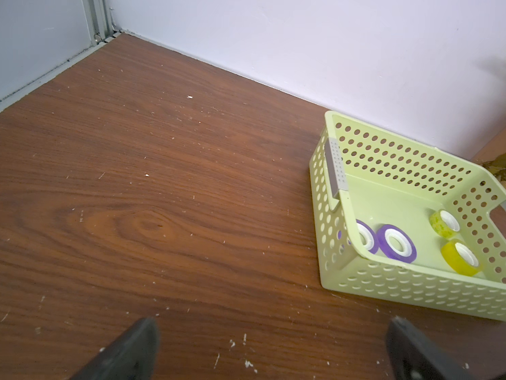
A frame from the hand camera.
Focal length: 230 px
In the photo, the pale green storage box @ x=398, y=179 is found to the right of the gripper.
In the photo, the purple roll @ x=389, y=232 is found to the right of the gripper.
Looking down the gripper's axis, the fingertips are behind the purple roll @ x=389, y=232 by 189 millimeters.
Counting only the direction the gripper points, the pale green storage box @ x=398, y=179 is ahead of the jaw tips by 290 millimeters.
